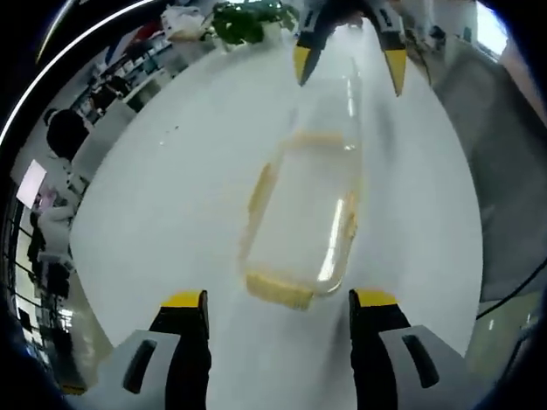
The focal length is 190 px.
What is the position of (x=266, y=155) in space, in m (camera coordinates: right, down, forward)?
(-0.009, -0.068, 0.247)

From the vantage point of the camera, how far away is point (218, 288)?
17.9 cm

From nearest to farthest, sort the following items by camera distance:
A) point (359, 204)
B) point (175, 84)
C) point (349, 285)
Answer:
point (349, 285), point (359, 204), point (175, 84)

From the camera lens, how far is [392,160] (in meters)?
0.192

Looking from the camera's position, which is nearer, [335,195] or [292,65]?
[335,195]

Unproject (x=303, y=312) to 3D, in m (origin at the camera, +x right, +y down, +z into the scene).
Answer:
(0.027, 0.098, 0.147)

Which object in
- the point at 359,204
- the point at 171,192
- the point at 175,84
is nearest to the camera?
the point at 359,204

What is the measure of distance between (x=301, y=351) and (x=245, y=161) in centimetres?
24.0

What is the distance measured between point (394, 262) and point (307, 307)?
0.093 meters

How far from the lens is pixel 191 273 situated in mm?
196

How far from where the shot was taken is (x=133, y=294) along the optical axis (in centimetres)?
20.3

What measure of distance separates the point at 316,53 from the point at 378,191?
0.173m

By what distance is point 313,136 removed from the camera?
0.241m

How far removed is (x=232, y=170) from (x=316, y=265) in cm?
16.7

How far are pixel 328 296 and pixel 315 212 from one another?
86 mm

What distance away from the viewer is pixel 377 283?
0.140 m

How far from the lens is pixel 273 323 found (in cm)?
14.9

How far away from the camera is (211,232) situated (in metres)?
0.214

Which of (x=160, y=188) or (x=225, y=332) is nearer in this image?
(x=225, y=332)

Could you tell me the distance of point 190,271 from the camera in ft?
0.646

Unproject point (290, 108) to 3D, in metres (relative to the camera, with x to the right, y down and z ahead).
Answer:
(0.028, -0.165, 0.288)

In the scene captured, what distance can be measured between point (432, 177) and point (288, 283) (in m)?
0.211
